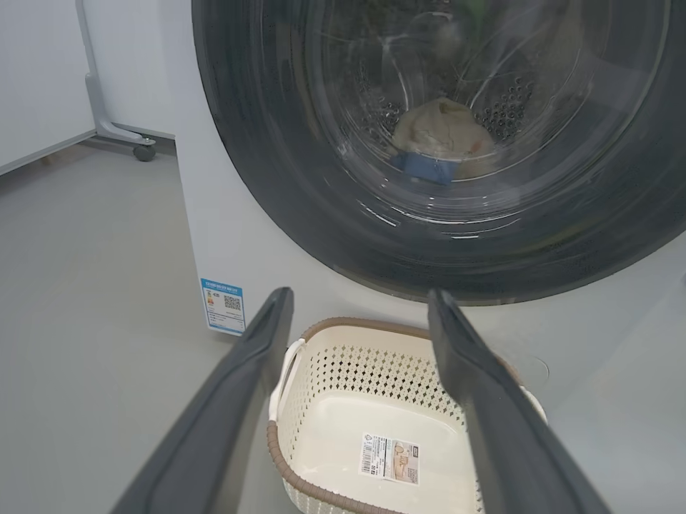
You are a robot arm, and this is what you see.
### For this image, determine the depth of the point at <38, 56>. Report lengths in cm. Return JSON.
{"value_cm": 80.9}

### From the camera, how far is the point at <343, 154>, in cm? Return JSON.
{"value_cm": 36.6}

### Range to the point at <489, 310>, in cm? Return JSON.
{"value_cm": 42.9}

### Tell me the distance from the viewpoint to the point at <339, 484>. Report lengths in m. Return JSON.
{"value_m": 0.432}

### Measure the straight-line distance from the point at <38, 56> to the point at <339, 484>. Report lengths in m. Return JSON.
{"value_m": 1.118}

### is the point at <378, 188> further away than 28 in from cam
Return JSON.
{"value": false}

